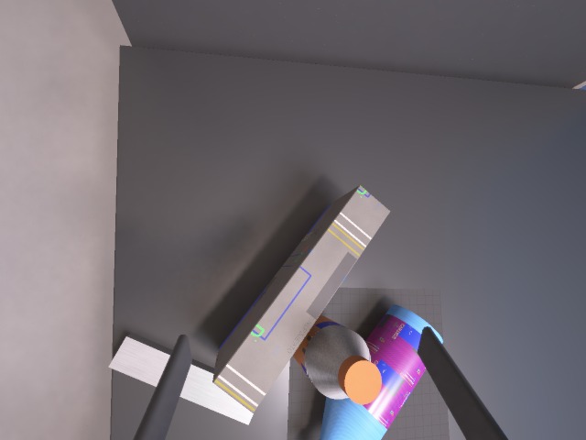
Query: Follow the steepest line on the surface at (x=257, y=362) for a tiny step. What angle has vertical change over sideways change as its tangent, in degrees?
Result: About 0°.
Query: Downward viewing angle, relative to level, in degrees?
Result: About 74°.
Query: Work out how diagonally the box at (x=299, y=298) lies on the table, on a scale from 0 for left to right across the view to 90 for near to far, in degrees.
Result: About 52°.
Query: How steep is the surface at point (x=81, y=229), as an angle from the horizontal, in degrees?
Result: About 0°.
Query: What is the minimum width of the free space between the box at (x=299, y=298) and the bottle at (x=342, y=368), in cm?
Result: About 0.8 centimeters.
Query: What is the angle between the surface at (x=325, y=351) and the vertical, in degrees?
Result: About 30°.
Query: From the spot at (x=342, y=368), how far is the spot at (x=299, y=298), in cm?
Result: About 6.8 centimeters.
